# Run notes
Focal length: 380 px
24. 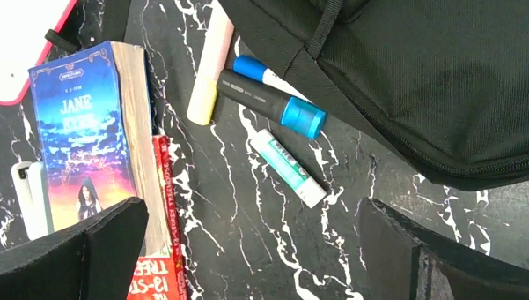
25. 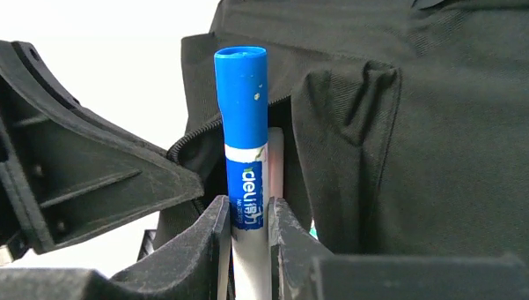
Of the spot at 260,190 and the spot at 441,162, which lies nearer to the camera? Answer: the spot at 260,190
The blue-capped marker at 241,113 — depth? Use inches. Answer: 4.8 inches
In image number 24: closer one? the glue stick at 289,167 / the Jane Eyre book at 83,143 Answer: the glue stick
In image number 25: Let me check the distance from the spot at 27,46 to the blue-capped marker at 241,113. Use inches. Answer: 5.6 inches
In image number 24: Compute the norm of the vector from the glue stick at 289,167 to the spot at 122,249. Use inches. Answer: 8.7 inches
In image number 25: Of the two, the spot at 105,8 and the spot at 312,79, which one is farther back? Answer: the spot at 105,8
